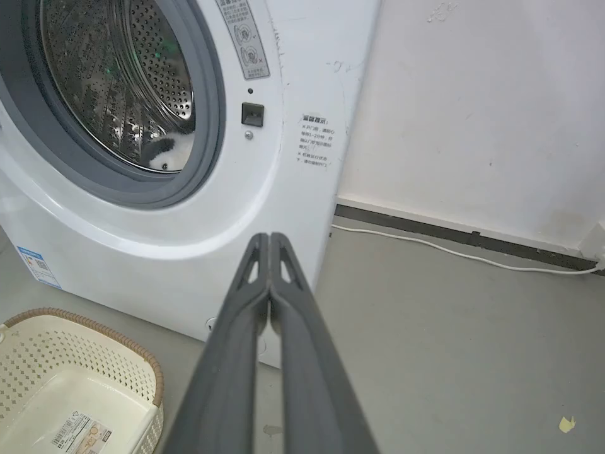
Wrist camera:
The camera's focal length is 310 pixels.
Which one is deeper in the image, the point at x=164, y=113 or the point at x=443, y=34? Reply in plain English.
Checking the point at x=443, y=34 against the point at x=164, y=113, the farther from the camera turns out to be the point at x=443, y=34.
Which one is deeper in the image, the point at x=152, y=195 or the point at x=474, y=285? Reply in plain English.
Checking the point at x=474, y=285 against the point at x=152, y=195, the farther from the camera turns out to be the point at x=474, y=285.
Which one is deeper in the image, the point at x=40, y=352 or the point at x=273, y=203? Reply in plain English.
Checking the point at x=273, y=203 against the point at x=40, y=352, the farther from the camera turns out to be the point at x=40, y=352.
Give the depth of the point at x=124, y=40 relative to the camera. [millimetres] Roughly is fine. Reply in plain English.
In camera coordinates, the point at x=124, y=40 has a depth of 438 millimeters.
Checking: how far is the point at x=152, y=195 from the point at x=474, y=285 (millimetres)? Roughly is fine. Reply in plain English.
The direct distance between the point at x=152, y=195 and the point at x=474, y=285 works out to 812 millimeters.
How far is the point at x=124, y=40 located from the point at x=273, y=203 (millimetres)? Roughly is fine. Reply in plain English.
The point at x=273, y=203 lies at a distance from the point at x=124, y=40 of about 345 millimeters.
